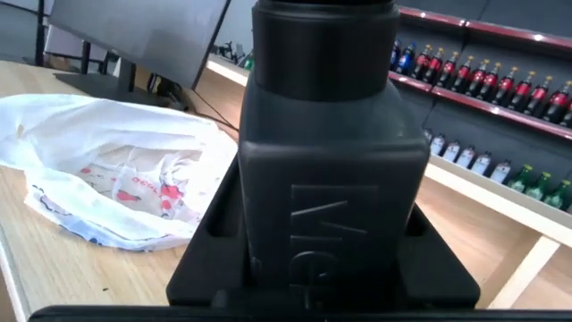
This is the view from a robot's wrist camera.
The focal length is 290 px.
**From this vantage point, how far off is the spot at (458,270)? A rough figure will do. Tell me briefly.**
Roughly 7cm from the viewpoint.

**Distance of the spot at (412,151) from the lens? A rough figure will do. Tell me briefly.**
6cm from the camera.

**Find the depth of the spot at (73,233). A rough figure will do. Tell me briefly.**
32cm, roughly.

